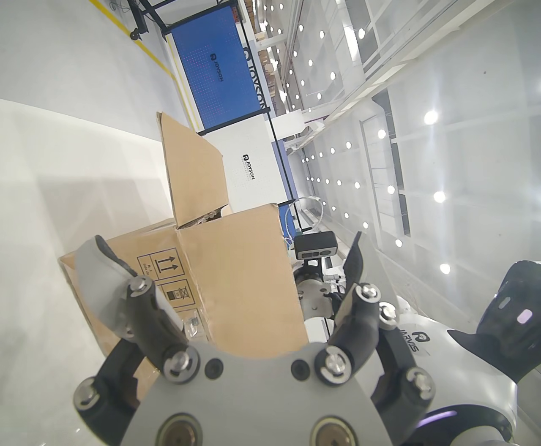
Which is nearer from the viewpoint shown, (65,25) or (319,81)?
(65,25)

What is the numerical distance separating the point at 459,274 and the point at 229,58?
5508mm

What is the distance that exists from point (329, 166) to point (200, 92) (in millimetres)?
5159

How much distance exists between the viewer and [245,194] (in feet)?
10.40

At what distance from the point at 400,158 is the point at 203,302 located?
5489 millimetres

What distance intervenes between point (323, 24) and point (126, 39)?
4.85 meters

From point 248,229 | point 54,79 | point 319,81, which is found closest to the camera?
point 248,229

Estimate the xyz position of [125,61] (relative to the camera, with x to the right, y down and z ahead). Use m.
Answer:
(-1.132, -1.399, 1.609)

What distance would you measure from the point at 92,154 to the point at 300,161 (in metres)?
7.04

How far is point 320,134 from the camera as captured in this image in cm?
670.2

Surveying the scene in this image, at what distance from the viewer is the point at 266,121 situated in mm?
2920

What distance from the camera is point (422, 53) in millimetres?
3167

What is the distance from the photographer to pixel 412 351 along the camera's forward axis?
16.03 inches

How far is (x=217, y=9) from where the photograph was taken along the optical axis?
2.54 meters

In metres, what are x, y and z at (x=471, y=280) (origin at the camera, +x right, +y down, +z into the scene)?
(3.937, 0.992, 3.495)

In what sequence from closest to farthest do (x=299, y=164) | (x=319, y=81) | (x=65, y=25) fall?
(x=65, y=25) → (x=319, y=81) → (x=299, y=164)

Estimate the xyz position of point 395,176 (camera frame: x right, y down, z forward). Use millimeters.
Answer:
(3231, -1179, 4677)

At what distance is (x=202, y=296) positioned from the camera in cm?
21.9

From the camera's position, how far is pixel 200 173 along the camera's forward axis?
28.7 centimetres

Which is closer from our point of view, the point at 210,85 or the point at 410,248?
the point at 210,85

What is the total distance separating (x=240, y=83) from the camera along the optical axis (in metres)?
2.79

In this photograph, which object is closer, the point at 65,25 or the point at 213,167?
the point at 213,167

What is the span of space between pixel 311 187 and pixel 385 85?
347.3 cm
